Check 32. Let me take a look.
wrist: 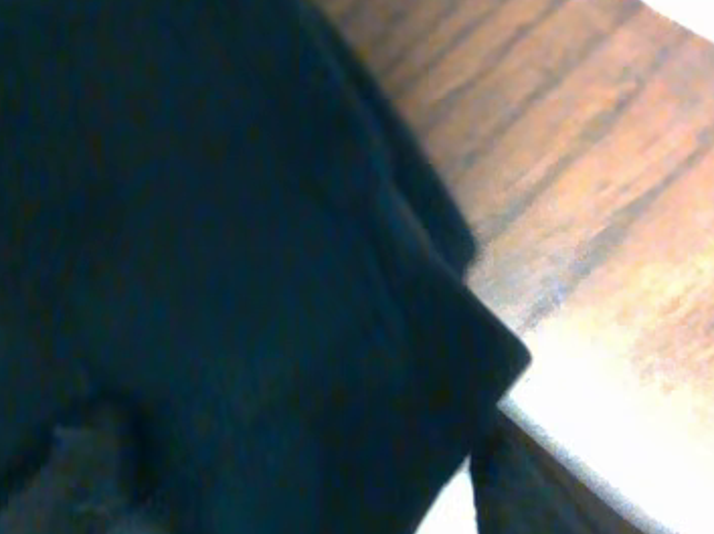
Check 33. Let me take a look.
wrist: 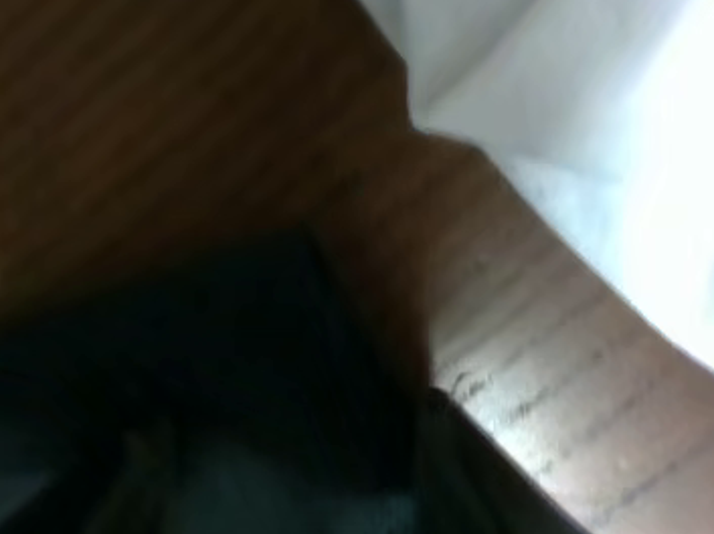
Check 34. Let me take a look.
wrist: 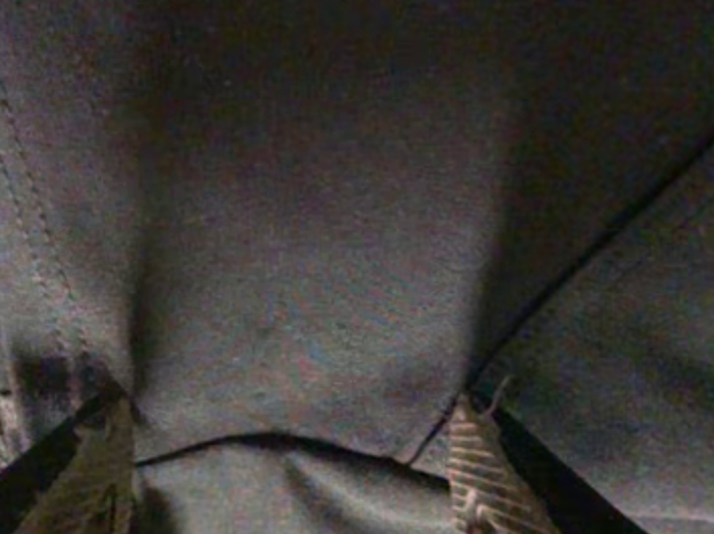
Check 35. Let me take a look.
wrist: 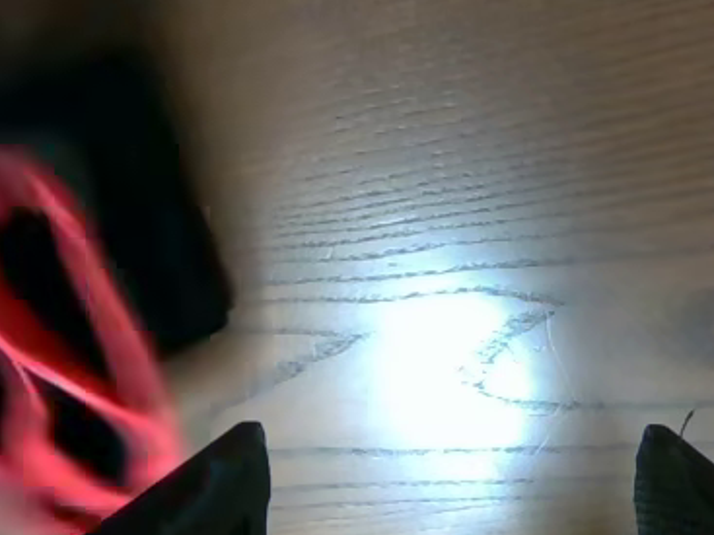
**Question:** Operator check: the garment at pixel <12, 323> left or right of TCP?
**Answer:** Left, I think.

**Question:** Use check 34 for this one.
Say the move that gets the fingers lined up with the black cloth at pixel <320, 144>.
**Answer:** Move 0.00 m to the right and 0.04 m up.

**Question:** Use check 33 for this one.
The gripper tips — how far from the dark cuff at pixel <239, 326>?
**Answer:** It's 0.02 m.

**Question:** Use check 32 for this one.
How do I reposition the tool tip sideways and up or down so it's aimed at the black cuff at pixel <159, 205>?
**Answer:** You'd go 0.02 m to the left and 0.03 m up.

